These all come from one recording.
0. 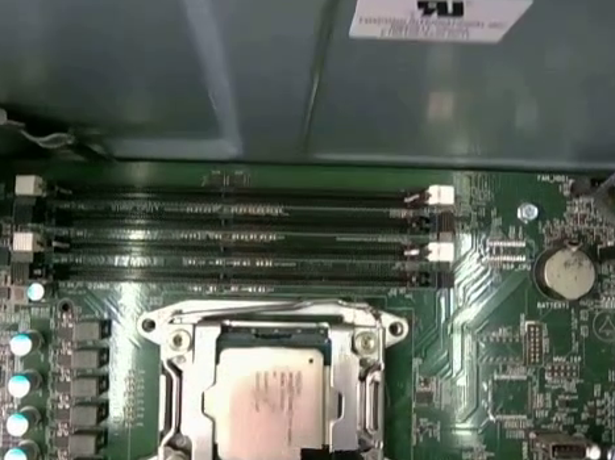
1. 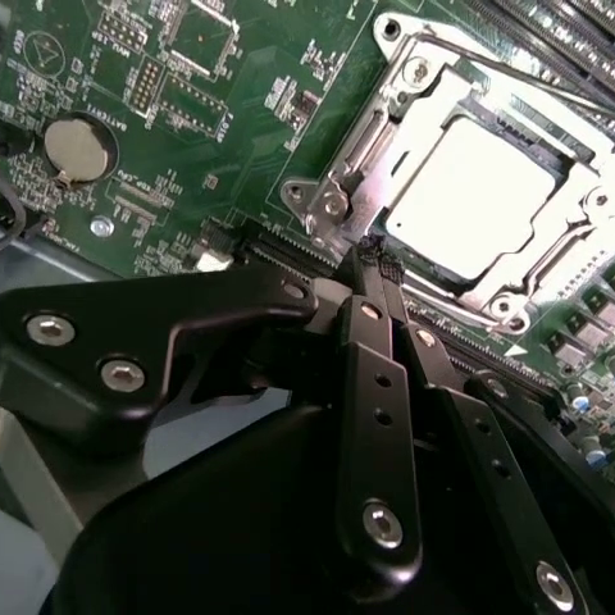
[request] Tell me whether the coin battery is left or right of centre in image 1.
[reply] left
